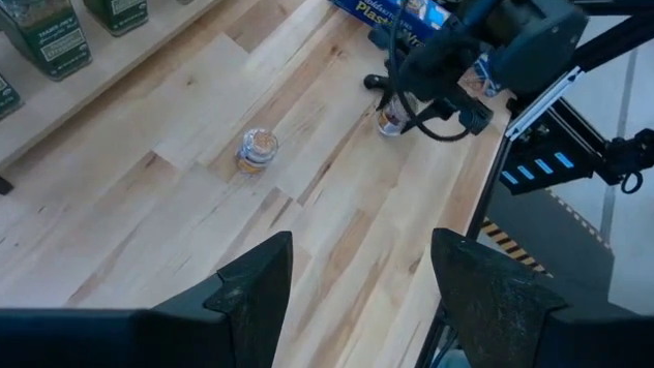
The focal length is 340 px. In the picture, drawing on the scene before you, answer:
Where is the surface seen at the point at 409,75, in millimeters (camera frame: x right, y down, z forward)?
(92, -121, 374)

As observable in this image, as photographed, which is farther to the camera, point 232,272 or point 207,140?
point 207,140

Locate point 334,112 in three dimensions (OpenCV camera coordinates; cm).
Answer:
(1.1, -10.1, 47.3)

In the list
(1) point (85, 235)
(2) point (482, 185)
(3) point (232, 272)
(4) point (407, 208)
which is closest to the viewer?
(3) point (232, 272)

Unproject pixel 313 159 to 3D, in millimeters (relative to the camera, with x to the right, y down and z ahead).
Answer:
(-18, -32, 439)

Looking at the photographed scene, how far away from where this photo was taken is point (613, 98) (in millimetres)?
2501

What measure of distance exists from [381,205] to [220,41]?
0.989ft

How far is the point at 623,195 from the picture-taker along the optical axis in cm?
217.9

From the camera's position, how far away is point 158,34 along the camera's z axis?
35.5 cm

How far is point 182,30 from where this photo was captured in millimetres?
414

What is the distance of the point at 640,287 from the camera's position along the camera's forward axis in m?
1.971

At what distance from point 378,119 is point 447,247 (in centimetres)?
42.5

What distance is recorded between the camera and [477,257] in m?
0.081

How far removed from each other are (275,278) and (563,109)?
2.579 ft

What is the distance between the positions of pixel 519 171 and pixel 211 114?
2.289 ft

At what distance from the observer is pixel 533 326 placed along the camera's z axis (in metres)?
0.060

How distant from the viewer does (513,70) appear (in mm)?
305

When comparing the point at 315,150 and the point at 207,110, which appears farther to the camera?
the point at 315,150

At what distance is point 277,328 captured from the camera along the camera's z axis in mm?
89

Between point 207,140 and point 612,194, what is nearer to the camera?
point 207,140

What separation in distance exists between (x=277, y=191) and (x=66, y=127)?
226 millimetres

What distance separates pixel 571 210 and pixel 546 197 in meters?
0.204

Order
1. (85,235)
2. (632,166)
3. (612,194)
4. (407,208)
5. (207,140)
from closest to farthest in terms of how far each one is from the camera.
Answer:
(85,235)
(207,140)
(407,208)
(632,166)
(612,194)
